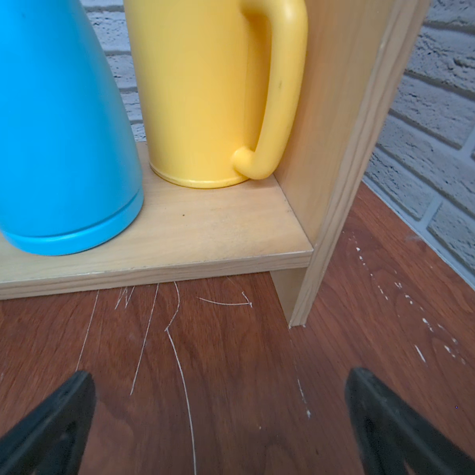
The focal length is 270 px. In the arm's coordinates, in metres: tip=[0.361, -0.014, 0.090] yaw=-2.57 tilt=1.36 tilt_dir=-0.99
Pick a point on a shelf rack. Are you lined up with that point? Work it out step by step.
Shelf rack: pixel (225, 230)
Spot straight below the gripper: (226, 459)
Offset right in the image ≈ 0.000 m
Offset up in the image ≈ 0.087 m
Image right, in the arm's axes = (cos(yaw), sin(yaw)) = (cos(-2.57), sin(-2.57)) = (-0.841, -0.541)
Image up, in the arm's axes = (-sin(yaw), cos(yaw)) = (0.541, -0.841)
Move = offset right · image right + offset up · image up = 0.000 · (-0.841, -0.541) + 0.087 · (0.541, -0.841) = (0.047, -0.073) m
New position = tip + move = (0.361, -0.014) + (0.047, -0.073) = (0.408, -0.087) m
Distance to move = √(0.047² + (-0.073)²) = 0.087 m
Lined up (within 0.02 m)? 0.087 ≥ 0.02, so no
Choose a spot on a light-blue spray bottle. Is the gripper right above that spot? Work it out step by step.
Light-blue spray bottle: pixel (33, 123)
Spot straight below the gripper: (226, 459)
Offset right in the image ≈ -0.080 m
Offset up in the image ≈ 0.070 m
Image right, in the arm's axes = (cos(yaw), sin(yaw)) = (cos(-2.57), sin(-2.57)) = (-0.841, -0.541)
Image up, in the arm's axes = (-sin(yaw), cos(yaw)) = (0.541, -0.841)
Move = offset right · image right + offset up · image up = -0.080 · (-0.841, -0.541) + 0.070 · (0.541, -0.841) = (0.105, -0.016) m
New position = tip + move = (0.361, -0.014) + (0.105, -0.016) = (0.466, -0.030) m
Distance to move = √(0.105² + (-0.016)²) = 0.106 m
Lined up (within 0.02 m)? 0.106 ≥ 0.02, so no
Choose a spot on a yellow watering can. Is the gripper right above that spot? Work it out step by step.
Yellow watering can: pixel (197, 90)
Spot straight below the gripper: (226, 459)
Offset right in the image ≈ -0.015 m
Offset up in the image ≈ 0.130 m
Image right, in the arm's axes = (cos(yaw), sin(yaw)) = (cos(-2.57), sin(-2.57)) = (-0.841, -0.541)
Image up, in the arm's axes = (-sin(yaw), cos(yaw)) = (0.541, -0.841)
Move = offset right · image right + offset up · image up = -0.015 · (-0.841, -0.541) + 0.130 · (0.541, -0.841) = (0.083, -0.101) m
New position = tip + move = (0.361, -0.014) + (0.083, -0.101) = (0.444, -0.115) m
Distance to move = √(0.083² + (-0.101)²) = 0.131 m
Lined up (within 0.02 m)? 0.131 ≥ 0.02, so no
